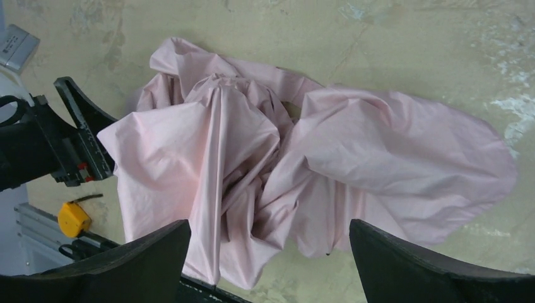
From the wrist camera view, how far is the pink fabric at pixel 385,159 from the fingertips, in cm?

9 centimeters.

